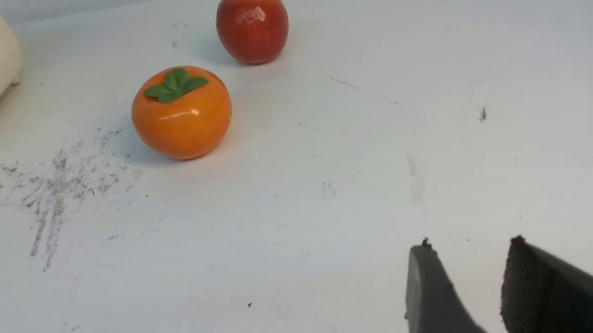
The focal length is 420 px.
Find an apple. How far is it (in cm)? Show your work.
Location: (253, 29)
Opposite edges: (217, 32), (288, 32)
Apparent span = 288 - 217 = 71 px
Actual span ≈ 7.9 cm
Distance = focal length * actual span / apparent span = 420 * 7.9 / 71 = 46.7 cm
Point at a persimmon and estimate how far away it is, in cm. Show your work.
Location: (182, 113)
Opposite edges: (140, 88), (224, 134)
Apparent span = sqrt((224 - 140)^2 + (134 - 88)^2) = 96 px
Actual span ≈ 8.2 cm
Distance = focal length * actual span / apparent span = 420 * 8.2 / 96 = 35.9 cm
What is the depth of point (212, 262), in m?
0.289
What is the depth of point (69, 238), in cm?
32.5
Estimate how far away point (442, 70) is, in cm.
43.5
